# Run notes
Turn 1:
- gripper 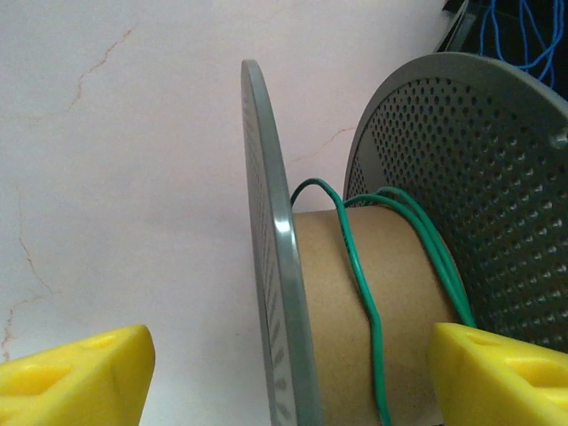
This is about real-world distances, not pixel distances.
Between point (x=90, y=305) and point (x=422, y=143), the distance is 22.6cm.
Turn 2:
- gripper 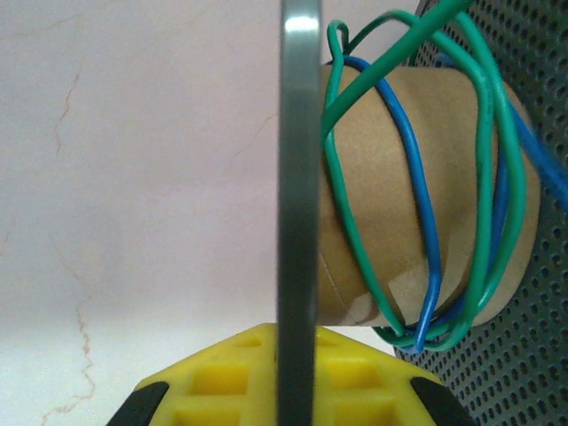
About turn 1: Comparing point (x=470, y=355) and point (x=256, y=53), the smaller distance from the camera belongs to point (x=470, y=355).
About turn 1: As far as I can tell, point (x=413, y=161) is 14.5cm from the camera.
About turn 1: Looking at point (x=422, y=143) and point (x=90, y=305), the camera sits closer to point (x=422, y=143).
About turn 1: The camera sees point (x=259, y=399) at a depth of 22.2cm.
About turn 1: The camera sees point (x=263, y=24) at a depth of 32.6cm.
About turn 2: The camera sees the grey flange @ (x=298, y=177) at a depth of 4.3cm.
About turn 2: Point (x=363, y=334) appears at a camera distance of 34.9cm.
